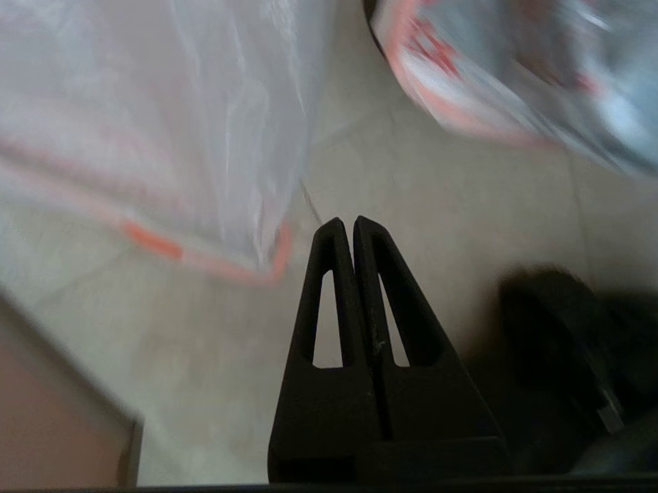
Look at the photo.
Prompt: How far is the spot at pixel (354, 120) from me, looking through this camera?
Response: 0.460 m

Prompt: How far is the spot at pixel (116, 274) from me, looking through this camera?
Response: 0.452 m

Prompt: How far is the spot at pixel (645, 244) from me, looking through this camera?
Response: 0.662 m

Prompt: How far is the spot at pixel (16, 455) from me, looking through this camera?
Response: 0.336 m

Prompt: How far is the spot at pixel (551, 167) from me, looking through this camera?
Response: 0.560 m

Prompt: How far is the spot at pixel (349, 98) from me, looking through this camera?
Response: 0.450 m

